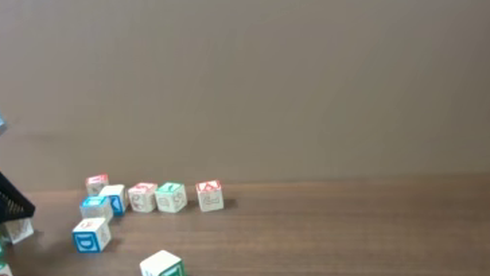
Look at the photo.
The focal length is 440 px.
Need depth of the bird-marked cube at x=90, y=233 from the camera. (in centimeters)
I'd say 50.2 cm.
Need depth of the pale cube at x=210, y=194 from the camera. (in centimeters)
I'd say 57.5 cm.
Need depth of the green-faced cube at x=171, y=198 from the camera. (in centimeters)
I'd say 58.2 cm.
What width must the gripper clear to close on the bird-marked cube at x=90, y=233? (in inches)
I'd put it at 1.6 in.
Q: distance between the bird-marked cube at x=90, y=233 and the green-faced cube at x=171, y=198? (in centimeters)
Approximately 11.8 cm.
